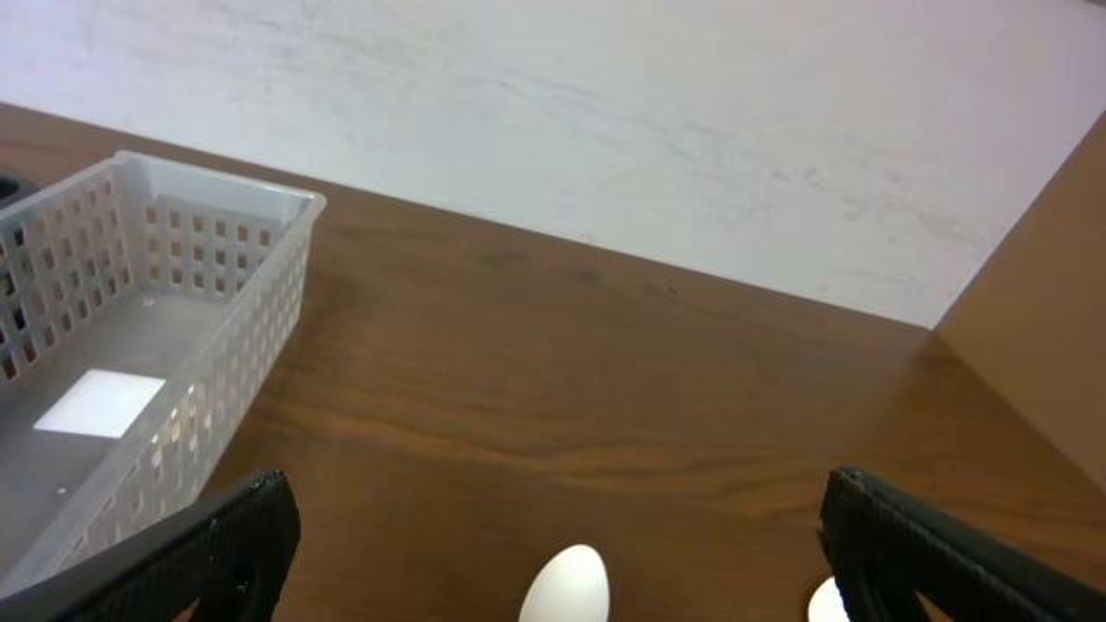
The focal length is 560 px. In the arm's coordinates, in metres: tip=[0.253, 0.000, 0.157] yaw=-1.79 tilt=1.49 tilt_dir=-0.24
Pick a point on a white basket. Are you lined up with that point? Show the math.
White basket: pixel (156, 251)
Spot straight below the gripper: below the image
Error right in the image ≈ -0.229 m
Error up in the image ≈ 0.260 m
Image right, in the arm's axes = (cos(yaw), sin(yaw)) = (cos(-1.79), sin(-1.79)) = (-0.217, -0.976)
Image up, in the arm's axes = (-sin(yaw), cos(yaw)) = (0.976, -0.217)
Move = error right × image right + error up × image up = -0.229 × (-0.217, -0.976) + 0.260 × (0.976, -0.217) = (0.303, 0.167) m
Target = tip + move = (0.253, 0.000) + (0.303, 0.167) = (0.556, 0.167) m
Distance to move = √(0.303² + 0.167²) = 0.346 m
Lined up (within 0.02 m)? 0.346 ≥ 0.02, so no
